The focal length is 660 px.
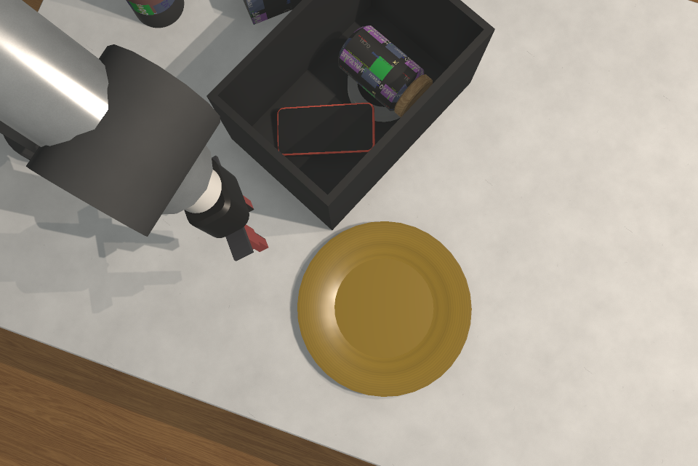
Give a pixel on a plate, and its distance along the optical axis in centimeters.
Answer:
(384, 309), 91.3 centimeters

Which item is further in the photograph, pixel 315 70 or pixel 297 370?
pixel 315 70

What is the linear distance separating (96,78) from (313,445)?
1255 millimetres

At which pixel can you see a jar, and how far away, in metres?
(383, 70), 0.871 metres

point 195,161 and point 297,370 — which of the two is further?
point 297,370

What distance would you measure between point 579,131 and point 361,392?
0.49 metres

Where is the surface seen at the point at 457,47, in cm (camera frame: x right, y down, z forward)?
(14.7, -25.1, 89.0)

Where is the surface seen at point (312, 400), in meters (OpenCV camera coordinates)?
(-0.050, 0.229, 0.897)

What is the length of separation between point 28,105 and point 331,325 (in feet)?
1.76

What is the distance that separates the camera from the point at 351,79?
94.4 cm

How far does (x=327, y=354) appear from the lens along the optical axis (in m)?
0.90

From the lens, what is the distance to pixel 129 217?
1.615ft

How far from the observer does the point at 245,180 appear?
37.31 inches

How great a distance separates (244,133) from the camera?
31.66 inches

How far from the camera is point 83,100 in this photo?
1.543 ft

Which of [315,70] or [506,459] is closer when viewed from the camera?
[506,459]

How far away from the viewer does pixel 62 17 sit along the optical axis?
0.99 metres

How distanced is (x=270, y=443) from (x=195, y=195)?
3.704ft

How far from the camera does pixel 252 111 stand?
916mm
